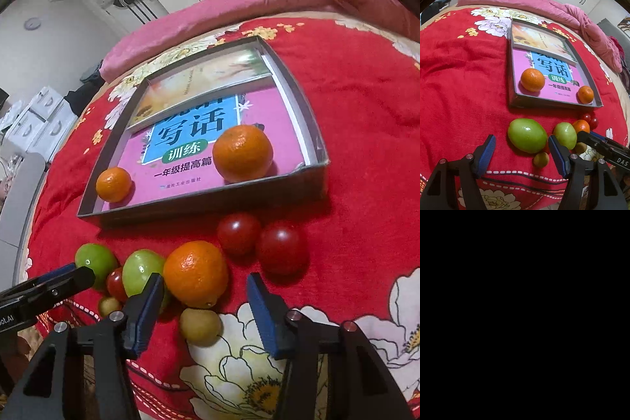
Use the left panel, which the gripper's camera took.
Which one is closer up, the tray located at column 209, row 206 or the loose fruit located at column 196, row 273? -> The loose fruit
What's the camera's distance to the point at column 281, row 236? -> 100 mm
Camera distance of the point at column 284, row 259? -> 98 mm
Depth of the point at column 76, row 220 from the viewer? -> 234 mm
